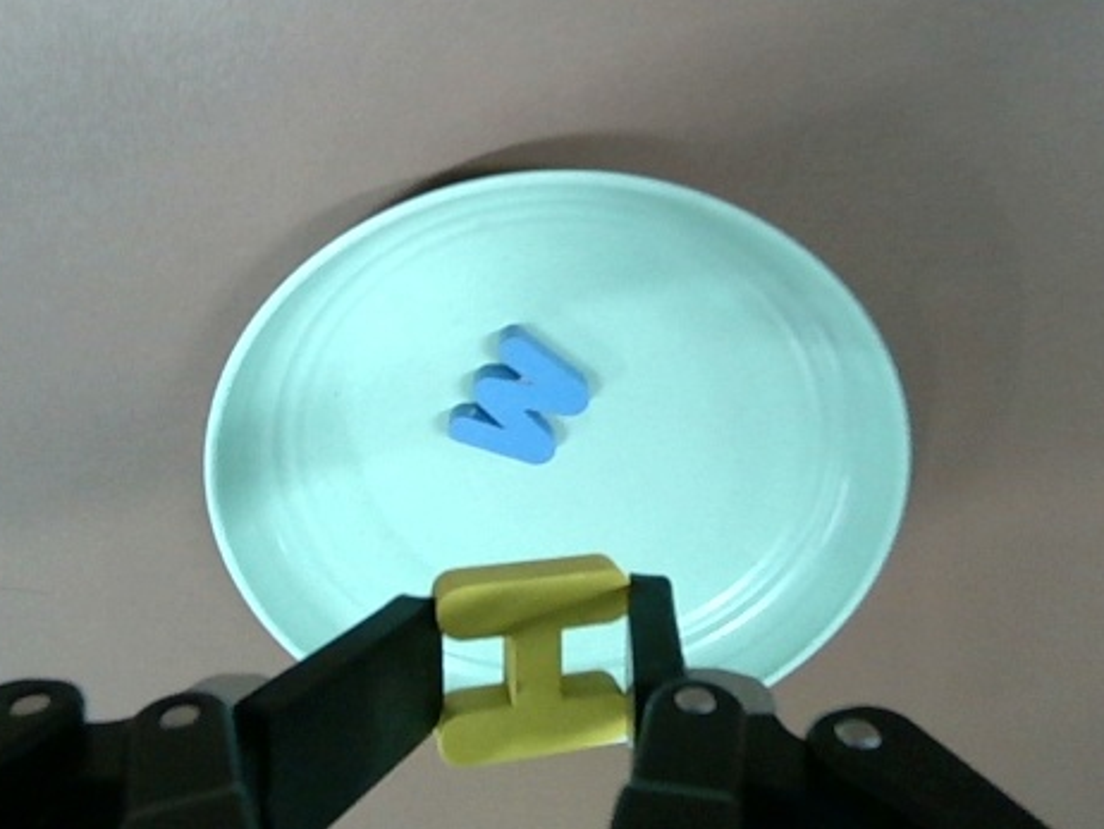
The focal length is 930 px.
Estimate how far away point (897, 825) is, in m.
0.095
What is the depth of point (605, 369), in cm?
27.4
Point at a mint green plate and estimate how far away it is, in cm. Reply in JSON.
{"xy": [732, 462], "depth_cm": 28.9}
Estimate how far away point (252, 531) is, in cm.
27.3
